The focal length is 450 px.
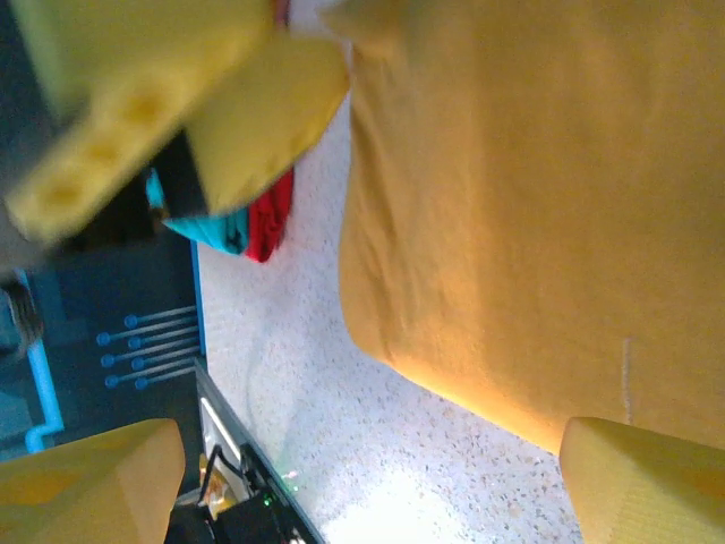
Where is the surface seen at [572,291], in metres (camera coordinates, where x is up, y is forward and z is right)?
(-0.005, 0.159, 0.075)

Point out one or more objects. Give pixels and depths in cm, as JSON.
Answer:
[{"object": "shirt", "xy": [532, 192], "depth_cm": 16.7}]

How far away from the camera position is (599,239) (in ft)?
0.503

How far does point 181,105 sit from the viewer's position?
0.263 feet

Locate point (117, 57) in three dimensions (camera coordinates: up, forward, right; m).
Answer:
(0.031, 0.062, -0.035)

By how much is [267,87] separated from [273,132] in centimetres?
1.2

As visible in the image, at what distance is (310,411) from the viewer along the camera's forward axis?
1.308 ft

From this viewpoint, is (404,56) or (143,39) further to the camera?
(404,56)

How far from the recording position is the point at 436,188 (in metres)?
0.197

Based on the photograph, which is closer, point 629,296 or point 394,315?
point 629,296

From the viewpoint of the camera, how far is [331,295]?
0.331 meters

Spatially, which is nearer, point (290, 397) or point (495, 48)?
point (495, 48)

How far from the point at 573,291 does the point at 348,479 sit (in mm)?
276

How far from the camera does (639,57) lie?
13.9 cm

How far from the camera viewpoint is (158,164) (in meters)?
0.139

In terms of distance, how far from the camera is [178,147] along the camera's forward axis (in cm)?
13.6

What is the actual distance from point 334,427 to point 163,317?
1.384 ft

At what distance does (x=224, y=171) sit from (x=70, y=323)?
0.594 m
